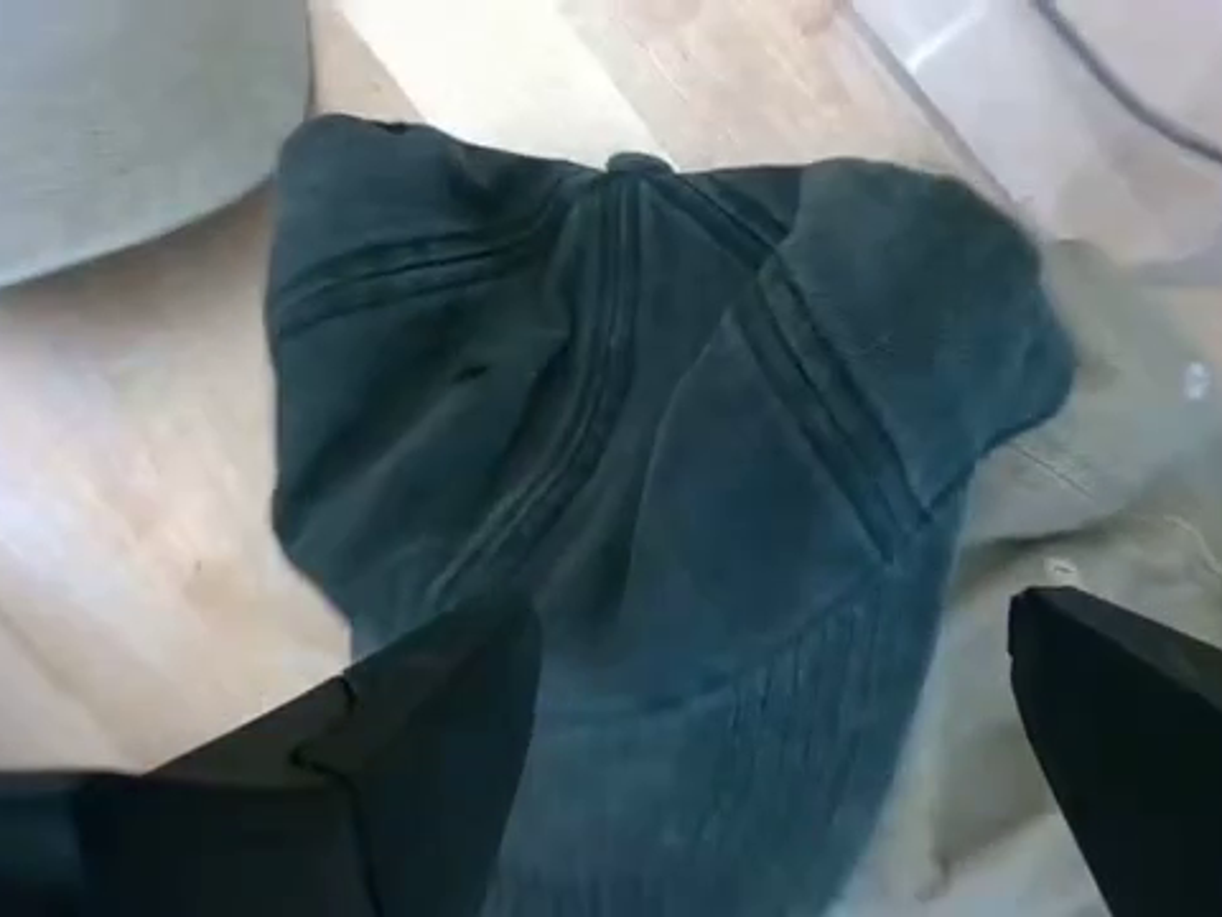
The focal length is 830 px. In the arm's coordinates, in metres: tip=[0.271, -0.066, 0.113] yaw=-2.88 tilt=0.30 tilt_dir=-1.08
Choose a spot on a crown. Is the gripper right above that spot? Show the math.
Crown: pixel (668, 434)
Where the gripper would land: (770, 551)
Gap right in the picture ≈ -0.019 m
Gap up in the picture ≈ 0.022 m
Picture right, in the arm's axes = (cos(yaw), sin(yaw)) = (cos(-2.88), sin(-2.88)) = (-0.966, -0.259)
Picture up, in the arm's axes = (-sin(yaw), cos(yaw)) = (0.259, -0.966)
Move = gap right · picture right + gap up · picture up = -0.019 · (-0.966, -0.259) + 0.022 · (0.259, -0.966) = (0.024, -0.016) m
New position = tip + move = (0.271, -0.066) + (0.024, -0.016) = (0.295, -0.082) m
Length of the move = √(0.024² + (-0.016)²) = 0.029 m
Lined up (within 0.02 m)? 0.029 ≥ 0.02, so no
